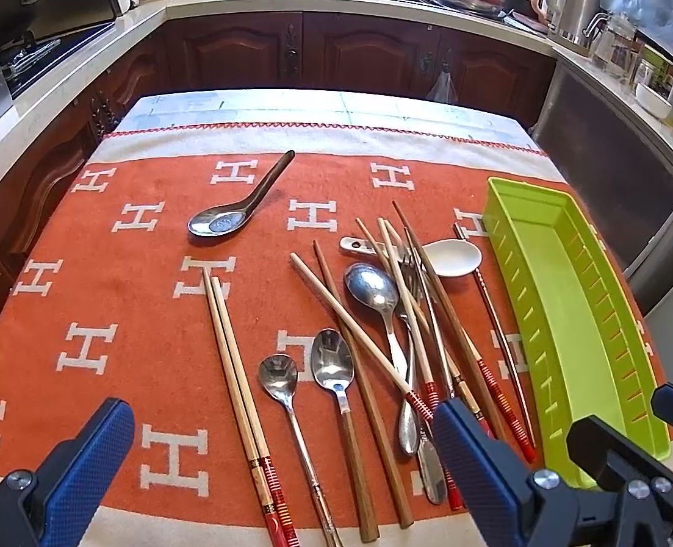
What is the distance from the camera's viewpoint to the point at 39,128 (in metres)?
0.339

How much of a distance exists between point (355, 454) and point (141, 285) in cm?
21.5

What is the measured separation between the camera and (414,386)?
24.7 centimetres

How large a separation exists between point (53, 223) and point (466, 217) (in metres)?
0.445

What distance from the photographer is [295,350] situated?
0.868 ft

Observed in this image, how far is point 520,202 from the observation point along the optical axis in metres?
0.375

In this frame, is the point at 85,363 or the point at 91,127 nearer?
the point at 85,363

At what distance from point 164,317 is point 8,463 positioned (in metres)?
0.177

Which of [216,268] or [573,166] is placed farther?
[573,166]

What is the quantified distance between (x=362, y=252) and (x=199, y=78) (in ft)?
2.763

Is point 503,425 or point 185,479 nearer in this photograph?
point 185,479

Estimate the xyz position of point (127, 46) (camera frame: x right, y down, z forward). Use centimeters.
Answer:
(-38.3, -45.0, 54.5)

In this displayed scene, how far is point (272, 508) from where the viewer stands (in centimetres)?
18.8

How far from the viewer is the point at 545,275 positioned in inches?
13.49

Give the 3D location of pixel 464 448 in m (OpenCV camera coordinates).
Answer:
(0.037, 0.047, 0.092)

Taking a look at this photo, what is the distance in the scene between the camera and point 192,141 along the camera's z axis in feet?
1.403

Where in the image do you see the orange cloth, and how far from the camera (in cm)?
(99, 285), 27.9 cm

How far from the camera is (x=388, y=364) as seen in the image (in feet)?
0.823
